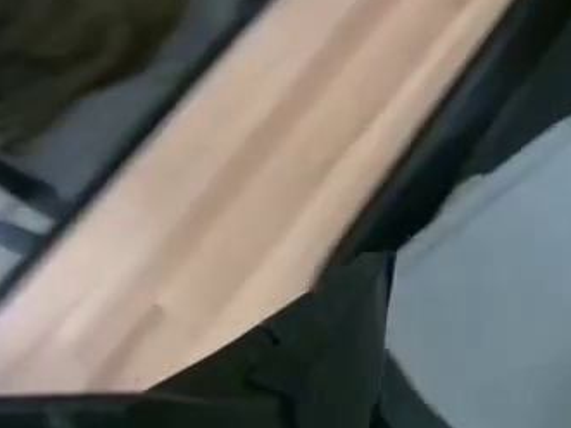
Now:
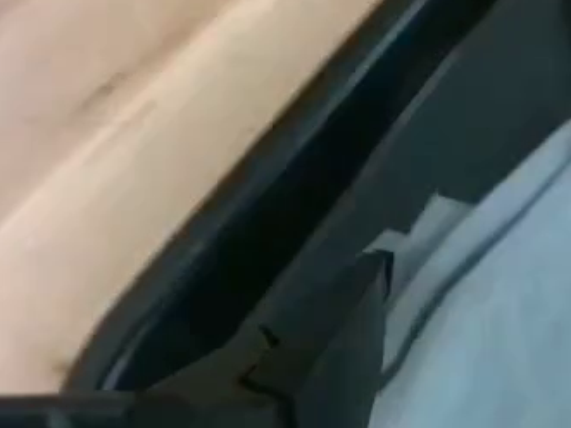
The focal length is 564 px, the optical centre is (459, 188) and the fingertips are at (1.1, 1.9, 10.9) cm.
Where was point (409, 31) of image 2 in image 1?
[488, 72]
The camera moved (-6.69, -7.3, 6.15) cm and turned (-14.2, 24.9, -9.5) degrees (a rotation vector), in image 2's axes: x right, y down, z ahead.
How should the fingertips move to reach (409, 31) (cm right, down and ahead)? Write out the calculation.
Match in image 1: (488, 72)
Lens distortion: small
Corrected for the turn = (488, 72) rotated by (14.2, -24.9, 9.5) degrees = (258, -116)
Shift in x = 258 − 409 = -151 px
Pixels from centre = 258 − 459 = -201 px
Depth = (focal length × move right − pixels from centre × move ahead) / shift = (564 × (-6.69) − (-201) × 6.15) / (-151) = (-3773.16 − (-1236.15)) / (-151) = -2537.01 / (-151) = 16.8 cm
Right of the camera = (x − centre x) × depth / focal length = (409 − 459) × 16.8 / 564 = -1.5 cm
Down from the camera = (y − centre y) × depth / focal length = (31 − 188) × 16.8 / 564 = -4.7 cm
From the fingertips = (right, down, depth) − fingertips = (-1.5, -4.7, 16.8) − (1.1, 1.9, 10.9) = (-2.6, -6.6, 5.9) cm
Between the fingers? no
